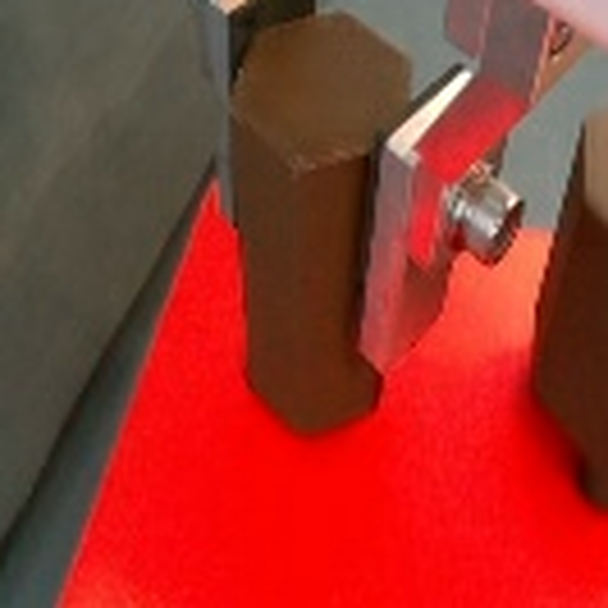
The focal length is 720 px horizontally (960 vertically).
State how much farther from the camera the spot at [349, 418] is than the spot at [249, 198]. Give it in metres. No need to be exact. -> That's about 0.03 m.
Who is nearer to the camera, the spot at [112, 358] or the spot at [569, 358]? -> The spot at [569, 358] is the nearer one.
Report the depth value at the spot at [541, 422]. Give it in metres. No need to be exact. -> The depth is 0.17 m.
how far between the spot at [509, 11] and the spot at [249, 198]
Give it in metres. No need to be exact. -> Around 0.05 m.
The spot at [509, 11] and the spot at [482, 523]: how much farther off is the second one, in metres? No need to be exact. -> The spot at [482, 523] is 0.05 m farther back.
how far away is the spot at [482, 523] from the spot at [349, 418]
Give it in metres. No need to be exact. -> Around 0.03 m.
